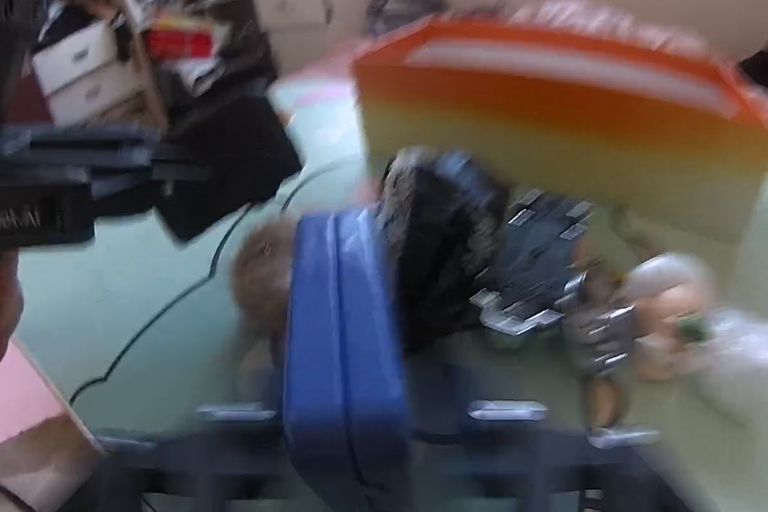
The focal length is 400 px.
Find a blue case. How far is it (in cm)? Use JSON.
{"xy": [346, 407], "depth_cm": 5.7}
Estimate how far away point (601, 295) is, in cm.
11.6
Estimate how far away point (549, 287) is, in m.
0.120
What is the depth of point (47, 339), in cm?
15.8
